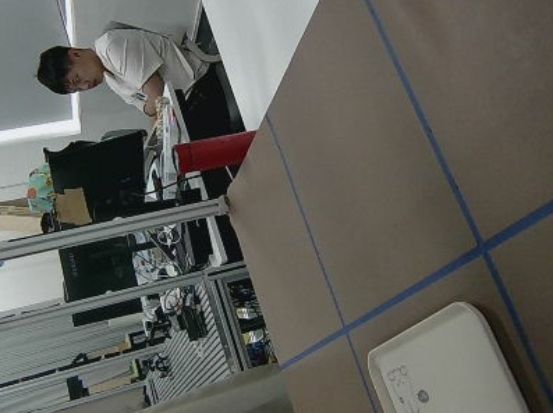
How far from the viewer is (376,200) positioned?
2.778 ft

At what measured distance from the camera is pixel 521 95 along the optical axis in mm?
573

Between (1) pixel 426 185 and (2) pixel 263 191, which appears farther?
(2) pixel 263 191

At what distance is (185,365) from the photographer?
2571 millimetres

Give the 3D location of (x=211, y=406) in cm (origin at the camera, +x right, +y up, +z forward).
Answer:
(-18.5, -56.3, 182.4)

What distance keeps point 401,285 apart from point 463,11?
0.363m

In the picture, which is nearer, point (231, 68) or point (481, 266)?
point (481, 266)

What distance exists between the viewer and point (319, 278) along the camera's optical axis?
1081 mm

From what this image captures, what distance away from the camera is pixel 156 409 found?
6.025 feet

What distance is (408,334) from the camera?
82.6 centimetres

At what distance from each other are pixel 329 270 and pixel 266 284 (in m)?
0.333

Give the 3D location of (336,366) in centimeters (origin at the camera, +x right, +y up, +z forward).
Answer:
(9.9, -26.6, 109.1)

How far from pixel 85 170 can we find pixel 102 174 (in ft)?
0.211

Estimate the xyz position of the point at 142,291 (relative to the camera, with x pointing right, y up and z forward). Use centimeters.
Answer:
(-41.1, -26.1, 197.1)

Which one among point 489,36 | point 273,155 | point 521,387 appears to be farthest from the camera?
point 273,155

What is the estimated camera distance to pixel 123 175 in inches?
88.07

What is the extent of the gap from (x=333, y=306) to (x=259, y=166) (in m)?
0.322

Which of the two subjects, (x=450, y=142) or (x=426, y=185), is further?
(x=426, y=185)

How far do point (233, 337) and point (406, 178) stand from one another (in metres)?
1.299

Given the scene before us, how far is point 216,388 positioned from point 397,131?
130.7 centimetres

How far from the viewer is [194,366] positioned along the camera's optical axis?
7.967 feet

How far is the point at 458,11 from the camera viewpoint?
621mm

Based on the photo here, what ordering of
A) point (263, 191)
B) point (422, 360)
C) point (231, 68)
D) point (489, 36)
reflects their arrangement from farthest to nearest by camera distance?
point (231, 68) → point (263, 191) → point (422, 360) → point (489, 36)
